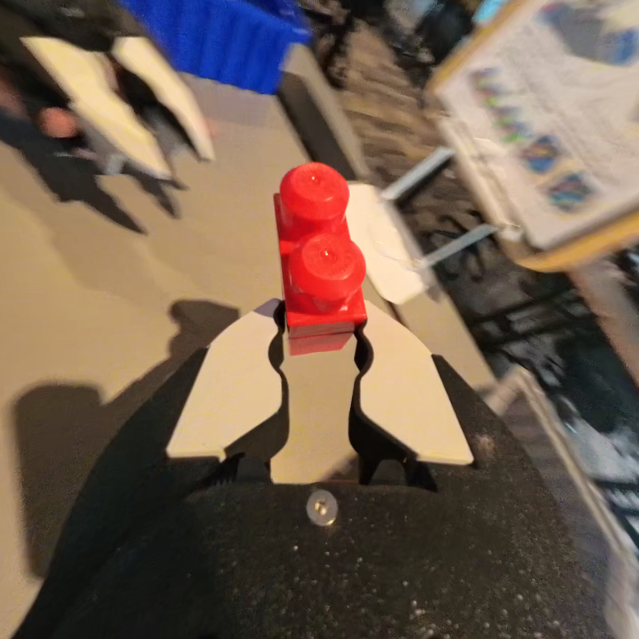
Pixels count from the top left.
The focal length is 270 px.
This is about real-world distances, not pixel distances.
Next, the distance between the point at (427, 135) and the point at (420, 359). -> 153.4 inches
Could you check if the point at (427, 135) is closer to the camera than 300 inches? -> Yes.
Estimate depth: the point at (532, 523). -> Roughly 2.1 inches.
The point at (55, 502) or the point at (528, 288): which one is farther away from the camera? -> The point at (528, 288).
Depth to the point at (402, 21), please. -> The point at (402, 21) sits about 154.3 inches away.
